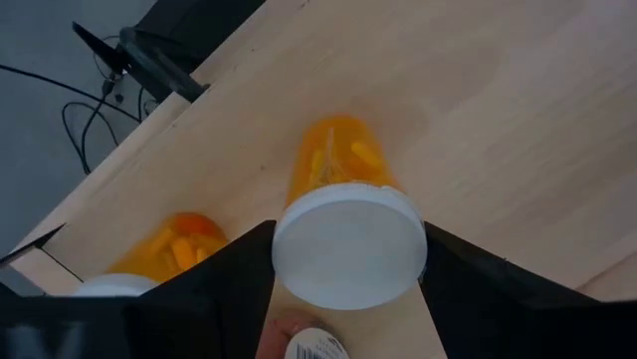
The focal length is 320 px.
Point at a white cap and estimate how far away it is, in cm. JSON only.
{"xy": [350, 243], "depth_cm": 9.1}
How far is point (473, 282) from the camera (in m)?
0.073
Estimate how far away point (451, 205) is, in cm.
16.4
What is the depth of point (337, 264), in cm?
9.5
